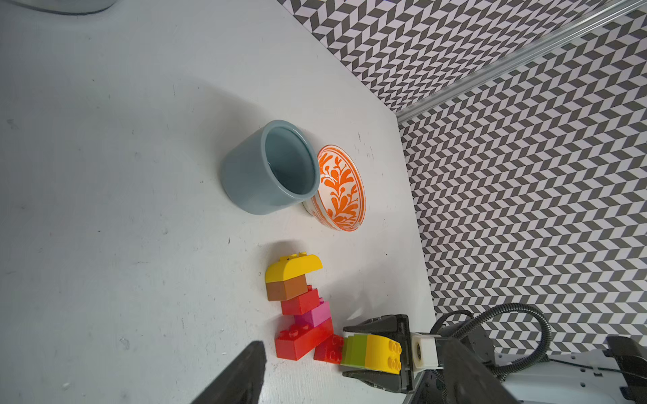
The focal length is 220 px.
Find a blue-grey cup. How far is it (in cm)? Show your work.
Location: (281, 149)
Edges: (230, 199), (311, 146)
Apparent span = sqrt((311 - 230)**2 + (199 - 146)**2) = 97 px
Real span ~ 10.2 cm
Depth = focal length * real span / apparent span = 220 * 10.2 / 97 = 23.1 cm
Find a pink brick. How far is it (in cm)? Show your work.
Location: (317, 314)
Edges: (300, 325), (329, 305)
Apparent span = sqrt((329 - 300)**2 + (325 - 305)**2) = 35 px
Real span ~ 4.2 cm
Depth = focal length * real span / apparent span = 220 * 4.2 / 35 = 26.4 cm
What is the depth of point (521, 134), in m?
0.67
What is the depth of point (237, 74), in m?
0.28
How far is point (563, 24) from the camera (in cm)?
58.7
